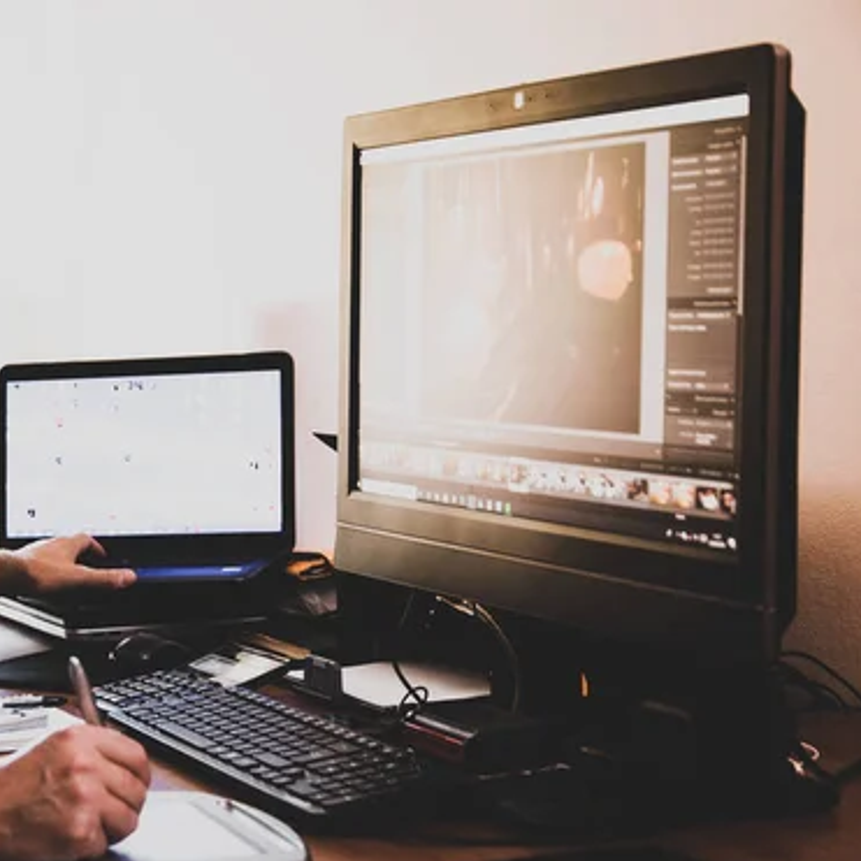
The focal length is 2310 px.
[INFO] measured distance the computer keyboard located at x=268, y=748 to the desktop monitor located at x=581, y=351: 1.2 feet
